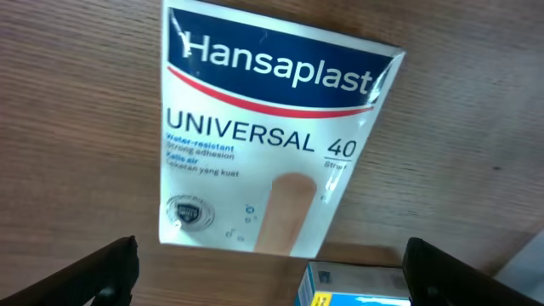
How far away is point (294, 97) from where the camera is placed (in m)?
0.10

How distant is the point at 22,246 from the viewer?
0.617ft

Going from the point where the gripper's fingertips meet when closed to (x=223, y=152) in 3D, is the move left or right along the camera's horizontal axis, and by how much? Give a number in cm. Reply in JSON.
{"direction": "left", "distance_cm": 1.8}

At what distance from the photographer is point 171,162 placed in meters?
0.11

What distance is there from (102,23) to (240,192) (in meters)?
0.10

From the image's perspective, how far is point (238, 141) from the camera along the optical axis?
0.11 meters

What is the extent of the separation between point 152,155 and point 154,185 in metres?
0.02

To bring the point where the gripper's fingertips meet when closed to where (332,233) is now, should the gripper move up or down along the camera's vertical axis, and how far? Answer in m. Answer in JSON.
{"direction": "down", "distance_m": 0.022}

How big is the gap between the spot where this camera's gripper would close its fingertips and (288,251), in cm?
5.0

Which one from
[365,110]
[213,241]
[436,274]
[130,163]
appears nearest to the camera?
[436,274]

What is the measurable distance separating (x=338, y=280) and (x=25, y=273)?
0.753 feet

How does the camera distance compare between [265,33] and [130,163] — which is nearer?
[265,33]

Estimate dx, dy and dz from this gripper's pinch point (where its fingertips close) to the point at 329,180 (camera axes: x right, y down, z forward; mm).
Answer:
(25, -22, 22)

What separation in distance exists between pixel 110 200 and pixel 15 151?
5.4 cm

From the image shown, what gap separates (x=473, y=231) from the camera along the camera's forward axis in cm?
19.9

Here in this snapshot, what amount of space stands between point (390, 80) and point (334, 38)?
25 millimetres

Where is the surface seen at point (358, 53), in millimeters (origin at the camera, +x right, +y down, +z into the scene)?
(29, -33, 92)

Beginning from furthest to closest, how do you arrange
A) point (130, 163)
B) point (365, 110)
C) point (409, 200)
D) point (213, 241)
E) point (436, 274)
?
point (409, 200)
point (130, 163)
point (213, 241)
point (365, 110)
point (436, 274)

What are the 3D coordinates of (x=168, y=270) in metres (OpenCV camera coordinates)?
(-0.078, 0.088, 0.207)

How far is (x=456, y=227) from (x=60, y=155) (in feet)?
0.85

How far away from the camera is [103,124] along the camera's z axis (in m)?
0.14

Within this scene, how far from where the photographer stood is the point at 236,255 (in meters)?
0.20

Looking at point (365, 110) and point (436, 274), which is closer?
point (436, 274)

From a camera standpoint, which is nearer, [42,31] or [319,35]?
[319,35]

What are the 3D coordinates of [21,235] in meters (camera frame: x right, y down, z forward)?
(-0.168, 0.055, 0.183)

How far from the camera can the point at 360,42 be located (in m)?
0.09

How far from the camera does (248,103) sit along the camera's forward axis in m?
0.10
